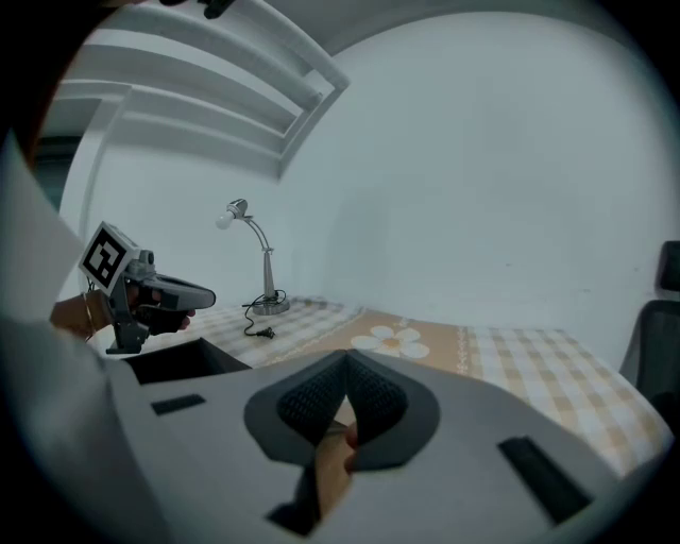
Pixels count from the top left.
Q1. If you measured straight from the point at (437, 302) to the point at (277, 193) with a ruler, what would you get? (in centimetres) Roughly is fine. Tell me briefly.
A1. Measured in 3D, the distance from the point at (437, 302) to the point at (277, 193) is 98 centimetres.

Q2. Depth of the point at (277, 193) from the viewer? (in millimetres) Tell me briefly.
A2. The camera sees the point at (277, 193) at a depth of 866 millimetres.

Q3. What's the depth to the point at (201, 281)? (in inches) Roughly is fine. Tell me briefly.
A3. The range from the camera to the point at (201, 281) is 22 inches.

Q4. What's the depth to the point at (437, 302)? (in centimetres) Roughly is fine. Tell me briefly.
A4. The point at (437, 302) sits 43 centimetres from the camera.

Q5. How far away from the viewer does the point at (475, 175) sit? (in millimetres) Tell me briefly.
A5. The point at (475, 175) sits 342 millimetres from the camera.

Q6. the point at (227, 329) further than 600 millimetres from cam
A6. no

